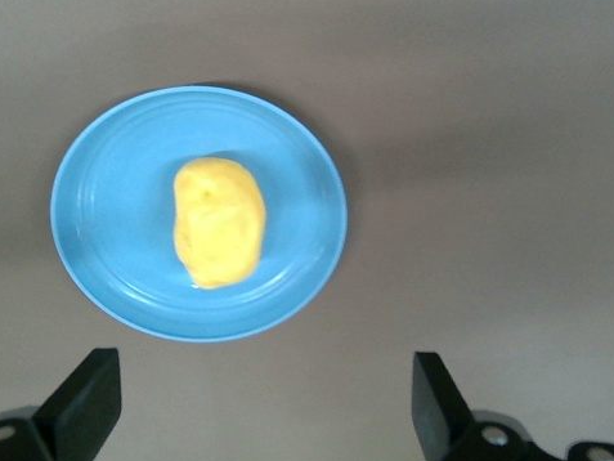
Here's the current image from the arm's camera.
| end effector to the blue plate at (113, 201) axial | 18.8 cm |
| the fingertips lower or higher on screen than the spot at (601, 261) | Lower |
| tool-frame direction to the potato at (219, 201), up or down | Up |
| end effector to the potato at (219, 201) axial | 15.4 cm |
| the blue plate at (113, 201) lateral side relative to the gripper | Left |
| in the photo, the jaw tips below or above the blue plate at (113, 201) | Below |
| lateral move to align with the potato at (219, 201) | 4.1 cm left |
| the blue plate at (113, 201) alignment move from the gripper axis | 12.0 cm left and 2.4 cm up |
